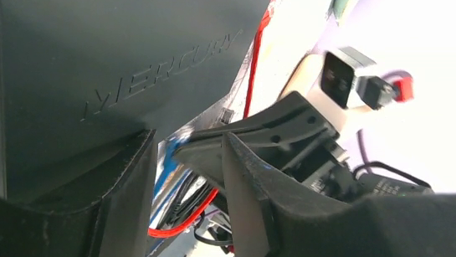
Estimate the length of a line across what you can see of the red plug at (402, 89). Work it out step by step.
Real span ≈ 1.8 cm
Endpoints: (402, 79), (404, 101)
Span in the image = √((404 − 402)² + (101 − 79)²) = 22 px
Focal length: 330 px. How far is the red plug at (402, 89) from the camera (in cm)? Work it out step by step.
Distance from the camera = focal length × real span ÷ span in the image = 330 × 1.8 ÷ 22 = 27.0 cm
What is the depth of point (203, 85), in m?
0.179
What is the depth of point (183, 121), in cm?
18.3
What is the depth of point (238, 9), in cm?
16.0
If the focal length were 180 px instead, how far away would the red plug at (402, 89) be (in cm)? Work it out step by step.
Distance from the camera = focal length × real span ÷ span in the image = 180 × 1.8 ÷ 22 = 14.7 cm
